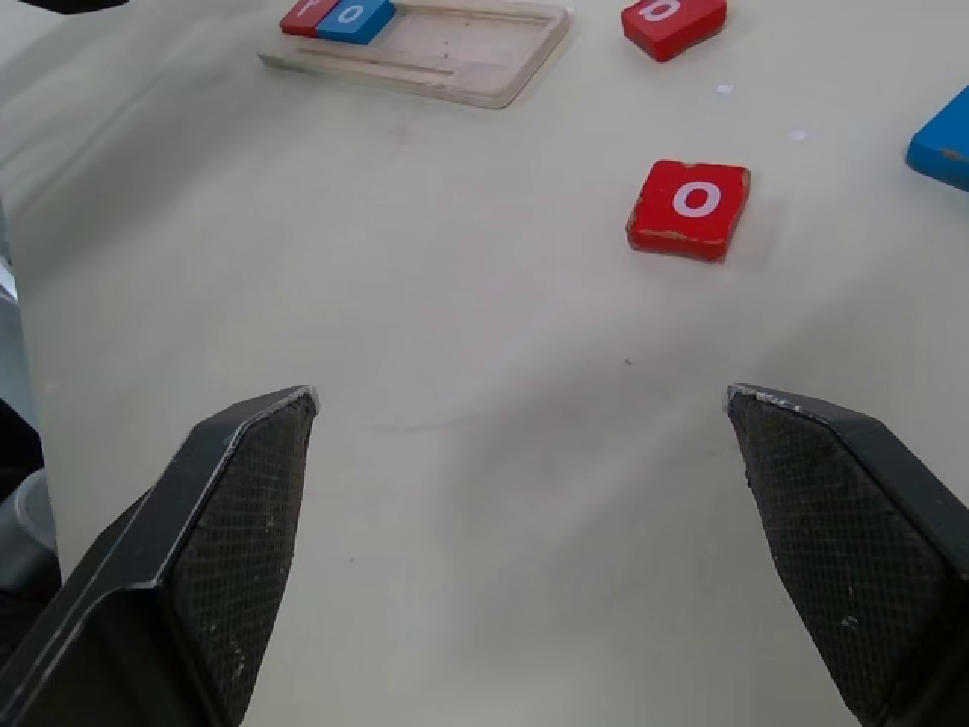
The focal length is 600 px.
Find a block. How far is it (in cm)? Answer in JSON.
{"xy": [688, 208], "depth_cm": 18.0}
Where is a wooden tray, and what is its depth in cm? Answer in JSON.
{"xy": [465, 52], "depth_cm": 27.1}
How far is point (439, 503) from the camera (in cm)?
16.8
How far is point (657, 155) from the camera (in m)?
0.204
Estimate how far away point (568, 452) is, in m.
0.163
